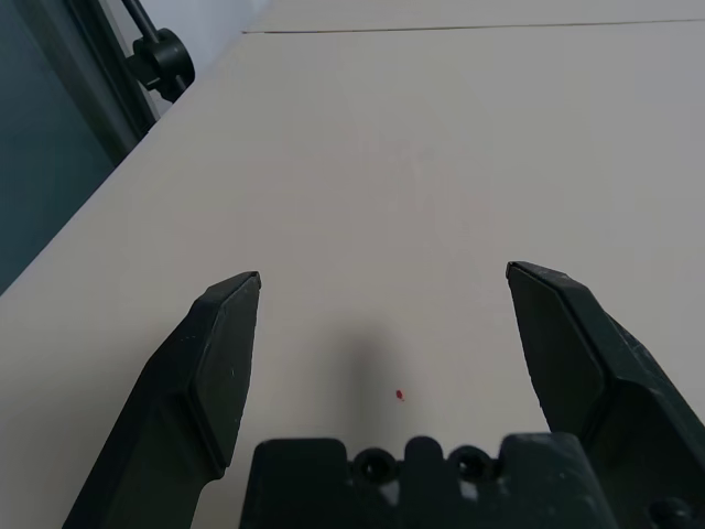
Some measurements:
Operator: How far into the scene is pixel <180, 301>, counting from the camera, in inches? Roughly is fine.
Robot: 9 in.
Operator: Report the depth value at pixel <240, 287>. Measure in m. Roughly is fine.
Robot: 0.11 m.
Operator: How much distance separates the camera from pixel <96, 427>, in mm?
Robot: 177 mm.
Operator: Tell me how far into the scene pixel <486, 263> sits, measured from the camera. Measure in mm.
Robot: 222 mm.
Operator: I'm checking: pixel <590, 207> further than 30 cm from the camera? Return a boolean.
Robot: False
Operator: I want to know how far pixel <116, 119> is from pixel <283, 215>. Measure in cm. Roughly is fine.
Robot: 145 cm.
